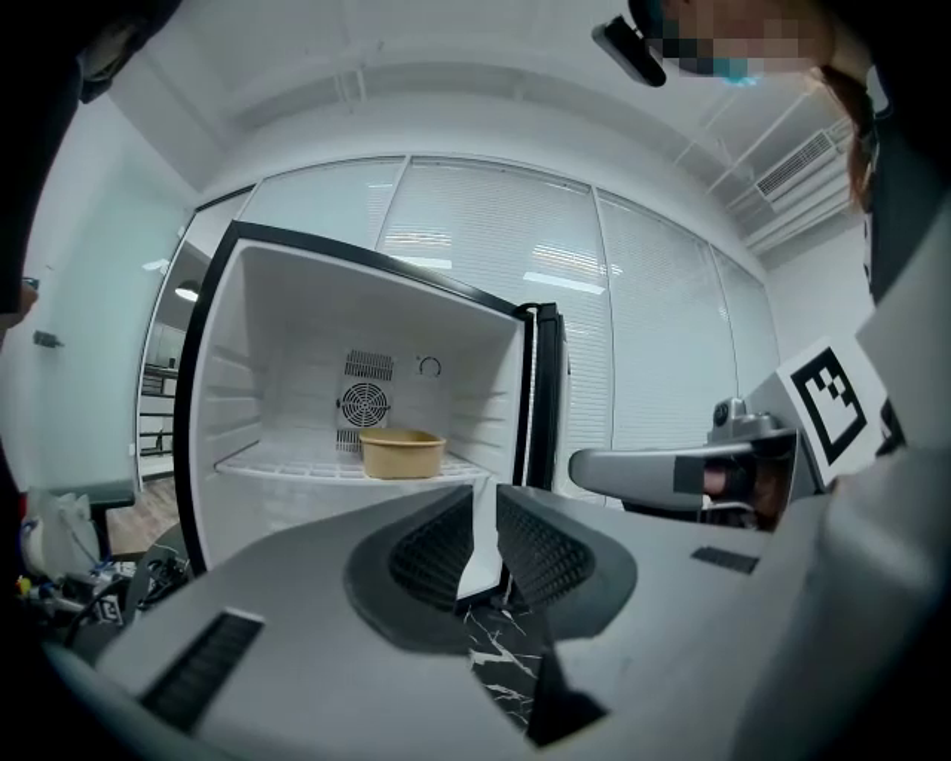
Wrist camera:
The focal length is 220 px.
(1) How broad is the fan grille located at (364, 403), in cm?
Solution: 8.5 centimetres
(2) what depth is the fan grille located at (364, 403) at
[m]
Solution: 0.379 metres
